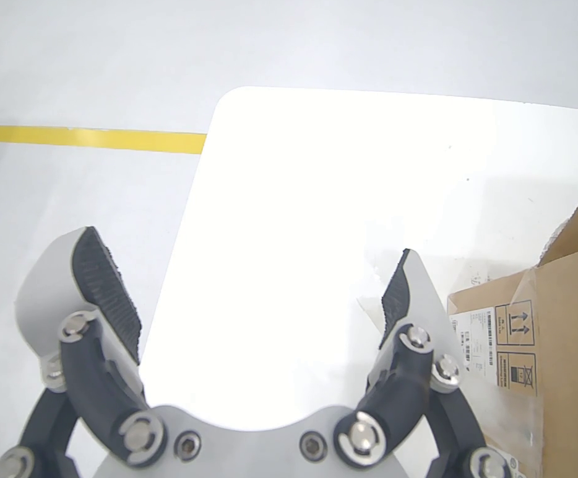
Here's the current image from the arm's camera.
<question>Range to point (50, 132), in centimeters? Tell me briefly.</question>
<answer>Point (50, 132) has a depth from the camera of 126.1 cm.</answer>
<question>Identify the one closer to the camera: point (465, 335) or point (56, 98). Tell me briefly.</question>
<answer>Of point (465, 335) and point (56, 98), nearest the camera position is point (465, 335).</answer>
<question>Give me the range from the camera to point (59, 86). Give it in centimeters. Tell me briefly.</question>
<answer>Point (59, 86) lies at roughly 134.9 cm from the camera.</answer>
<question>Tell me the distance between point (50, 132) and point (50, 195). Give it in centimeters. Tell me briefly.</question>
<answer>The Euclidean distance from point (50, 132) to point (50, 195) measures 35.2 cm.</answer>
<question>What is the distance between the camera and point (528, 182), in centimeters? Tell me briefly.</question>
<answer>Point (528, 182) has a depth from the camera of 42.0 cm.</answer>
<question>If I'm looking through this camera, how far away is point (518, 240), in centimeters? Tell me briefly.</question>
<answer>The estimated depth of point (518, 240) from the camera is 39.7 cm.</answer>
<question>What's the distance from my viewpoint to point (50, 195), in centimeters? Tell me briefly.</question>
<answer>Seen from the camera, point (50, 195) lies at a depth of 115.7 cm.</answer>
